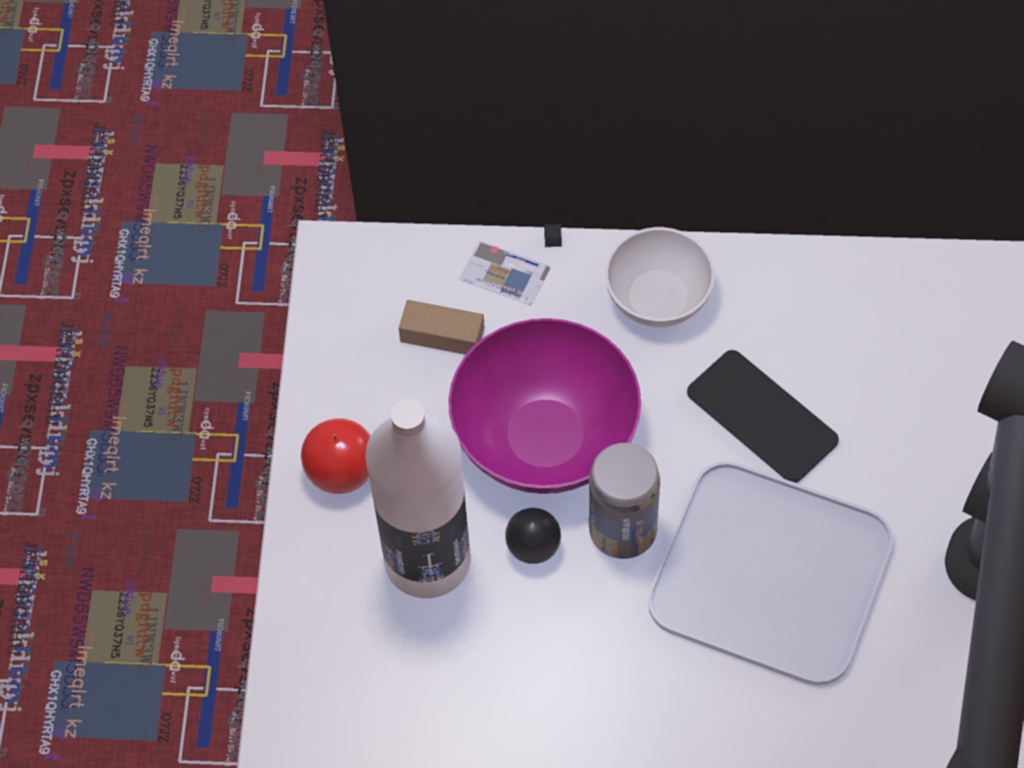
Is the separation between the box located at (440, 327) and the camera under 180 centimetres? Yes or no?
Answer: No
I wonder if the card located at (505, 273) is further away from the camera than the spot at (165, 558). Yes or no?
Answer: No
Along the viewing direction, how far away is the phone located at (762, 416) in cm? A rough figure will do.
Answer: 244
How far does the phone located at (762, 416) sit from the card located at (505, 273) in cm? A rough figure will do.
Answer: 32
What distance is there between the box located at (440, 327) and the bowl located at (543, 403) in cm? A rough figure will do.
Answer: 14
What's the depth to the spot at (798, 295) in cm? A rough figure will do.
Answer: 252
